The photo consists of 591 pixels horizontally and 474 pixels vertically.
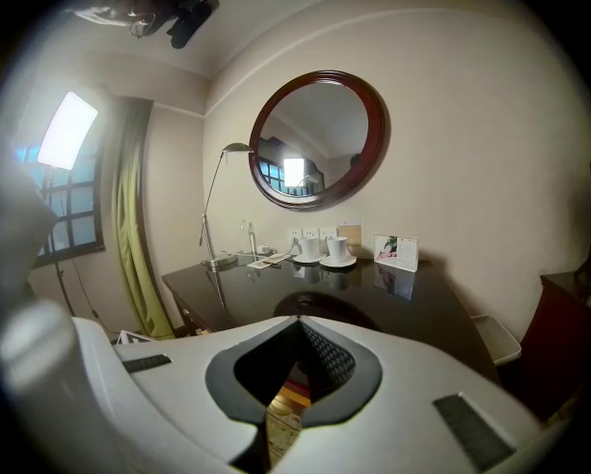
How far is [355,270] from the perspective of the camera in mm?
486

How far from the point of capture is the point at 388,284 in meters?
0.359

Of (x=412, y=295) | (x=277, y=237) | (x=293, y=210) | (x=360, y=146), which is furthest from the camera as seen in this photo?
(x=277, y=237)

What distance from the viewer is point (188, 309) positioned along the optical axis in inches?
13.52

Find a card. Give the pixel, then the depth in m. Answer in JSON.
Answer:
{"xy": [396, 249], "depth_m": 0.450}

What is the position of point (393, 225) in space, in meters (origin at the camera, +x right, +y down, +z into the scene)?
(0.397, -0.049, 0.523)

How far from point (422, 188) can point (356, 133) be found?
36.1 cm

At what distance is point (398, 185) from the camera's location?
0.491 m

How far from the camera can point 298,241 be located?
2.572ft

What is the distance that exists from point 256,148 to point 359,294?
3.224 feet

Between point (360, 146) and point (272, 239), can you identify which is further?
point (272, 239)

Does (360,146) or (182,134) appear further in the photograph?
(182,134)

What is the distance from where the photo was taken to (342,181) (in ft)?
1.967

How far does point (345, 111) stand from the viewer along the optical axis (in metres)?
0.541

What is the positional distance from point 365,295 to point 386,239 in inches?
10.47

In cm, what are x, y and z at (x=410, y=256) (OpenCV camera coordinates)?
(37.7, 6.1, 40.3)

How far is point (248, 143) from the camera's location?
89.5cm

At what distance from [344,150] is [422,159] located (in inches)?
12.88
